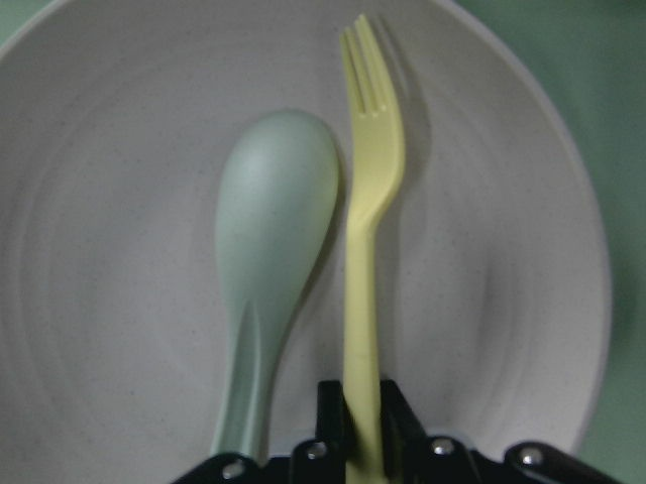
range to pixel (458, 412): 14.9 centimetres
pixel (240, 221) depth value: 14.0 centimetres
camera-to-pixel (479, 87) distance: 13.1 centimetres
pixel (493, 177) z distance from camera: 13.9 centimetres
